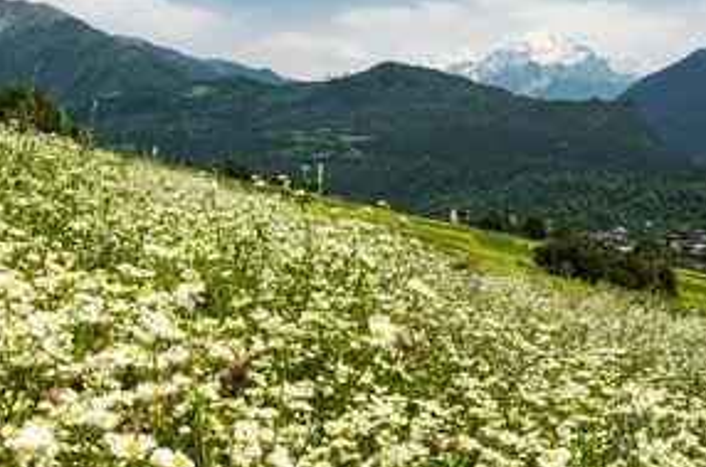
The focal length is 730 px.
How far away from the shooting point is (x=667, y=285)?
167 ft

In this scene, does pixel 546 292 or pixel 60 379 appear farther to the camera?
pixel 546 292

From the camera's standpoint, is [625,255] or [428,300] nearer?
[428,300]

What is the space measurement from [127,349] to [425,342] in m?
6.56

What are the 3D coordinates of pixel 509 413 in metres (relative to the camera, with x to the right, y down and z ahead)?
(1.57, 1.89, 8.03)

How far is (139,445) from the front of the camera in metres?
3.53

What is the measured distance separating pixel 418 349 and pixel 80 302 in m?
5.15

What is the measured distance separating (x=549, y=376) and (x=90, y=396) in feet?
23.2

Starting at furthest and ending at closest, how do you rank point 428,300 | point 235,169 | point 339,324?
point 235,169
point 428,300
point 339,324

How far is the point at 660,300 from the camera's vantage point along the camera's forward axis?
105 feet

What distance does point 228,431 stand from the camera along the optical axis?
212 inches

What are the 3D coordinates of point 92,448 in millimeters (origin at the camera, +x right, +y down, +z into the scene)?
(-1470, 1218, 3933)

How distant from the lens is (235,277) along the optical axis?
972 centimetres

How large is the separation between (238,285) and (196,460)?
4.72 m

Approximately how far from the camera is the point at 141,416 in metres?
4.87

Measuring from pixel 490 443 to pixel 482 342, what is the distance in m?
3.00

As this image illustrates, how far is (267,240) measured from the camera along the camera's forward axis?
36.1 feet

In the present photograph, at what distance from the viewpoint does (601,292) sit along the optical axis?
28.4 meters

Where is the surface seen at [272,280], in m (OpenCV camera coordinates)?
(-1.06, 0.61, 9.39)

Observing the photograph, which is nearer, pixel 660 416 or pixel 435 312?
pixel 660 416

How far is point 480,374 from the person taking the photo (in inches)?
367

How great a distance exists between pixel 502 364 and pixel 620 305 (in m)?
16.2

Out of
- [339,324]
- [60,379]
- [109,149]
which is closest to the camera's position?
[60,379]
